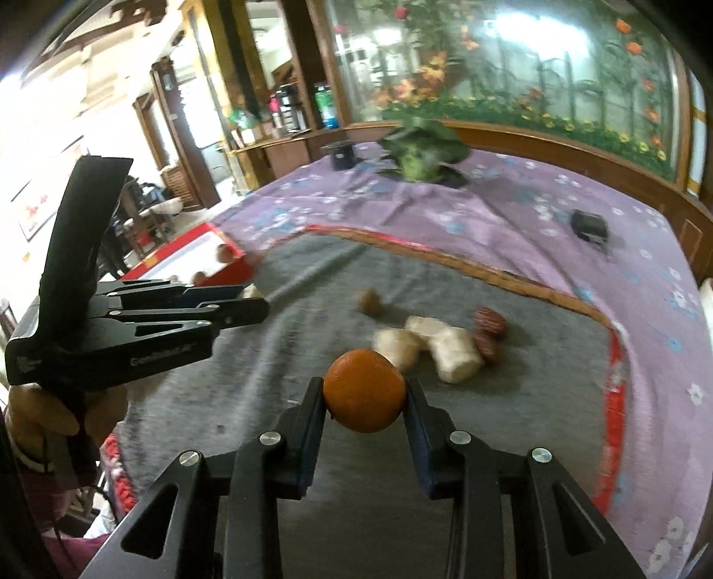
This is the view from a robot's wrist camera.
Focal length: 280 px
Q: quick q: the spot at pixel (149, 205) farther from cam than the spot at pixel (491, 262)? True or false?
A: True.
Q: Give the depth of the spot at pixel (555, 242) relative to the camera. [cm] Leave out the unit.
A: 25.9
Q: What's the camera depth reading for the spot at pixel (542, 413), in cm? Leave out the unit.
A: 14.2
Q: what is distance of the spot at pixel (559, 234) to the camera
[cm] Leave out the unit.
A: 26.9
Q: If I'm looking through this camera, how far away is the spot at pixel (330, 291), in cm? Leave out the unit.
A: 26.1
